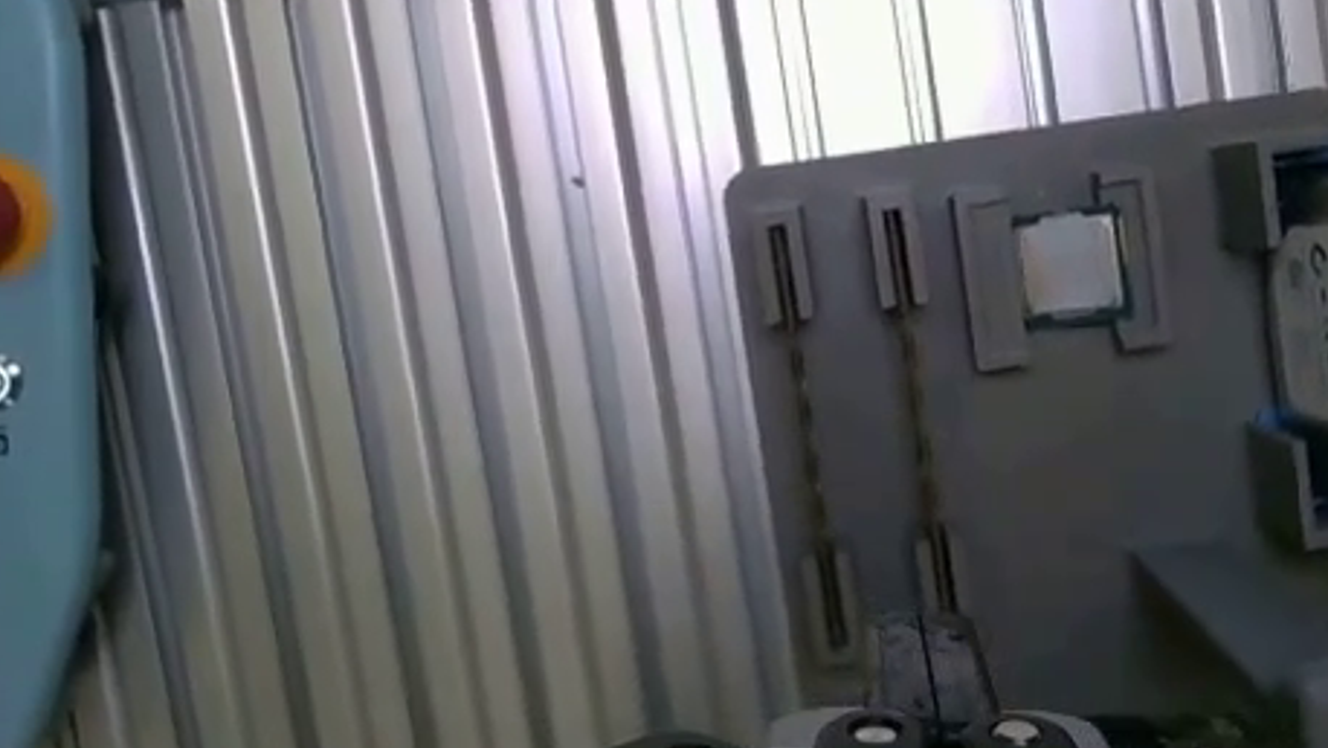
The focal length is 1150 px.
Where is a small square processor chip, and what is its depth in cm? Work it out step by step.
Pixel: (1074, 268)
Edges: (1063, 216), (1076, 316)
Size in the image = sqrt((1076 - 1063)^2 + (316 - 216)^2) = 101 px
Real size: about 3.3 cm
Depth = focal length * real size / size in the image = 1150 * 3.3 / 101 = 37.6 cm
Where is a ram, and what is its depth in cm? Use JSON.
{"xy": [917, 427], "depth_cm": 37.5}
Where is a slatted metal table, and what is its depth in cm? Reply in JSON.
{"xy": [427, 311], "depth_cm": 37.8}
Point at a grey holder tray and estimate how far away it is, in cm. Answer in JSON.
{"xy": [1126, 485], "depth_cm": 38.1}
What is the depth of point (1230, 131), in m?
0.374
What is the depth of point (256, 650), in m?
0.381
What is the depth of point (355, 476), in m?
0.378
